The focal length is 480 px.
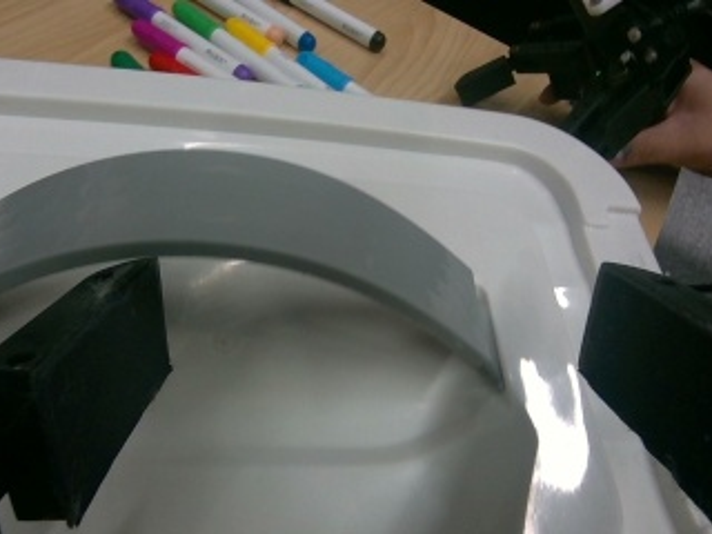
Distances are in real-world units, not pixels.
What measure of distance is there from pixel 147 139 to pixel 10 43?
26.3 cm

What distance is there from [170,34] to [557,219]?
30.4 cm

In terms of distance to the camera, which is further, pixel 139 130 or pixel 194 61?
pixel 194 61

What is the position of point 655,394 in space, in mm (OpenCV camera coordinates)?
(49, 21, 82)

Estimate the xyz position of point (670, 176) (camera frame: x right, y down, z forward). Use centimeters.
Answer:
(23.6, -6.8, 37.4)

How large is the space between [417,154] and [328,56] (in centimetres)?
24.2

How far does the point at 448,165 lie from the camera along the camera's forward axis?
173 mm

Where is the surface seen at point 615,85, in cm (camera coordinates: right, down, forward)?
(15.2, -10.7, 29.2)

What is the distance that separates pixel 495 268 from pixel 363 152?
0.06 metres

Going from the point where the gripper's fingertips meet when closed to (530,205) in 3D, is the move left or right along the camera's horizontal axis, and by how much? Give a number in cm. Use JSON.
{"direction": "right", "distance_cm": 5.6}

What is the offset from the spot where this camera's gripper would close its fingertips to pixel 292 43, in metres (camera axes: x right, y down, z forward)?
(-0.053, -0.181, 0.257)

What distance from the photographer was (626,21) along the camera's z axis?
0.28 metres

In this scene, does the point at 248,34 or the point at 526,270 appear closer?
the point at 526,270

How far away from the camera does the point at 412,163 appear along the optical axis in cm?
17.1

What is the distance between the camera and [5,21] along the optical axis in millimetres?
330

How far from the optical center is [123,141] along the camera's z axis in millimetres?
154

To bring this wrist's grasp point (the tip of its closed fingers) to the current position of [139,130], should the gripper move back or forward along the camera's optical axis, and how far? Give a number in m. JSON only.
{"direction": "forward", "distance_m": 0.043}

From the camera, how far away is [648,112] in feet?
0.95

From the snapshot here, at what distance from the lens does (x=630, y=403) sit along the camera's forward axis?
0.09m

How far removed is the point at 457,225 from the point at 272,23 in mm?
286

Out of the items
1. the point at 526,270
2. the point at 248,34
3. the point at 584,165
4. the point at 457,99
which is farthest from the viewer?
the point at 457,99

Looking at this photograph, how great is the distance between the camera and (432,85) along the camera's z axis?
38.2 cm

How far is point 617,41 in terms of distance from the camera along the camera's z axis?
11.39 inches

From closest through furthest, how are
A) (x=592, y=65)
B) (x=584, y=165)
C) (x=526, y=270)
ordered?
1. (x=526, y=270)
2. (x=584, y=165)
3. (x=592, y=65)

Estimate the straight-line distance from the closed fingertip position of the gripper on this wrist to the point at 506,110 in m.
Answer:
0.32

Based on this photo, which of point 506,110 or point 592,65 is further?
point 506,110
